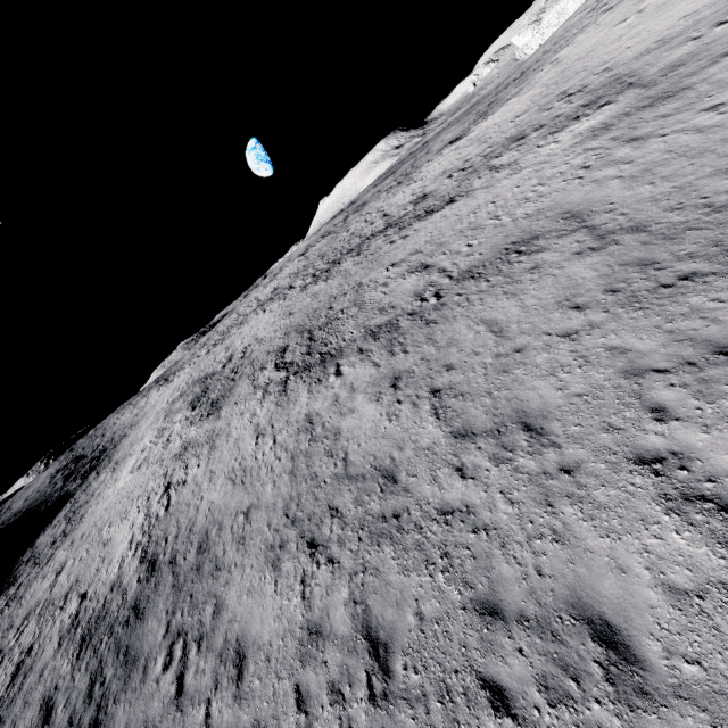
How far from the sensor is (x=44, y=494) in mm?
53125

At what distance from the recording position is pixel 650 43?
19438 millimetres

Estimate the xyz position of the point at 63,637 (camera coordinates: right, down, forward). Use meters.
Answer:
(-12.75, 11.59, 15.42)

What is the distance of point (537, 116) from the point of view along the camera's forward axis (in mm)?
24266

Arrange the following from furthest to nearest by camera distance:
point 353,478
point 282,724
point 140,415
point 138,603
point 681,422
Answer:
point 140,415, point 138,603, point 353,478, point 282,724, point 681,422

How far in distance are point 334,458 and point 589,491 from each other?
304 inches

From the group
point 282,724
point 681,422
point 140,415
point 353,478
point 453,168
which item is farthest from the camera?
point 140,415

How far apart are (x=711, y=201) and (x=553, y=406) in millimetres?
7525

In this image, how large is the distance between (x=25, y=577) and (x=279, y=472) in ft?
94.4

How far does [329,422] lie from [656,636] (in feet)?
35.7

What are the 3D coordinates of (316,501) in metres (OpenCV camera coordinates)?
(-1.50, 4.34, 11.53)

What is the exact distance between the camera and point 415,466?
10039 millimetres

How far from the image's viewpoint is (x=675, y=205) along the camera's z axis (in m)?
10.8

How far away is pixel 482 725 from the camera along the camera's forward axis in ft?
18.4

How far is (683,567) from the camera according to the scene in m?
5.50

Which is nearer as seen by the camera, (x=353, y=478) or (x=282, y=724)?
(x=282, y=724)

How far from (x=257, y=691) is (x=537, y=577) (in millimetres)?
6739

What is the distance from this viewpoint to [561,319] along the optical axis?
10523 millimetres

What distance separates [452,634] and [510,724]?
1.44 meters

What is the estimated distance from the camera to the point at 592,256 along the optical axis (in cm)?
1154

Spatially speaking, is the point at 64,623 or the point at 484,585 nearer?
the point at 484,585

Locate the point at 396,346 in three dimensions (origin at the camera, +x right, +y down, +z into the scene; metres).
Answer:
(1.37, -0.75, 15.38)

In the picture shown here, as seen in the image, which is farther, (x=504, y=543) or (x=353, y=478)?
(x=353, y=478)
